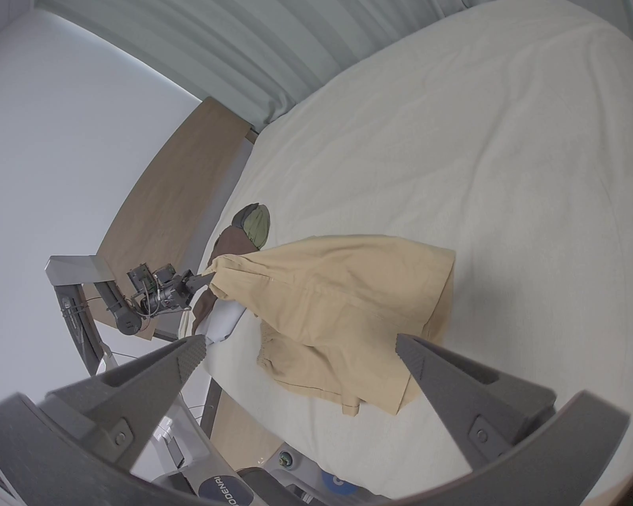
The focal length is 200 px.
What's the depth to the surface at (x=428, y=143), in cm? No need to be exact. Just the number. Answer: 35
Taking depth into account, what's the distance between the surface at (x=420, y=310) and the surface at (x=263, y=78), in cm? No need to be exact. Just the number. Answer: 142
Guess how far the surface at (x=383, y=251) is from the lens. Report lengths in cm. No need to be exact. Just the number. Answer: 27
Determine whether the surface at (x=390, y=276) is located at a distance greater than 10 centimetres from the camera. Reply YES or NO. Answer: YES.
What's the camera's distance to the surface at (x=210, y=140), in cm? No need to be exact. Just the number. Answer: 107
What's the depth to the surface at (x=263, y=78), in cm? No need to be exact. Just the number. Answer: 97
